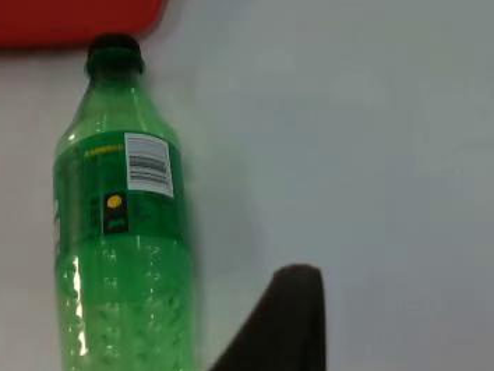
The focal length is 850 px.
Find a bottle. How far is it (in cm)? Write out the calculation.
Position in the image: (122, 229)
Opposite edges: (54, 219), (185, 215)
Size in pixels = √((185 - 54)² + (219 - 215)²) = 131 px
Physical size ≈ 5.8 cm
Depth = focal length · physical size / size in pixels = 850 · 5.8 / 131 = 37.6 cm
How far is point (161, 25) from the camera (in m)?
0.532
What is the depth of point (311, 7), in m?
0.541
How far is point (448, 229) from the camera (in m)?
0.438
